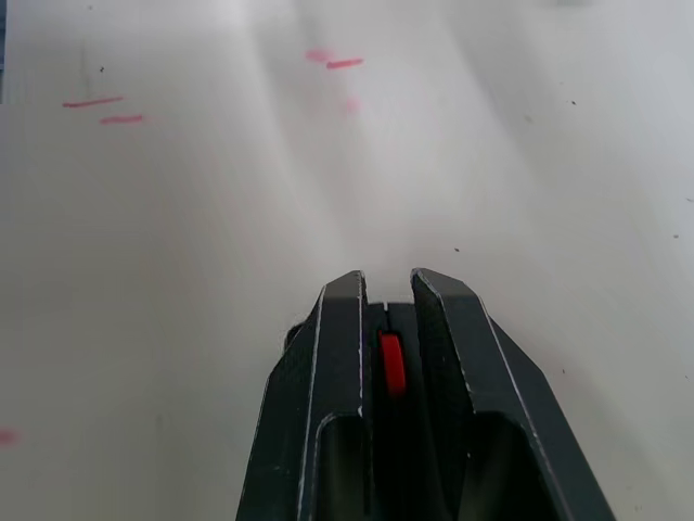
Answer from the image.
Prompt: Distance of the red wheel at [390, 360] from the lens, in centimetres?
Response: 9

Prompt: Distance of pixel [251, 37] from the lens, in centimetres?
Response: 18

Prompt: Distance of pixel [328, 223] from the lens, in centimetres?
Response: 15

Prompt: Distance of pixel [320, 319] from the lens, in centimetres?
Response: 7

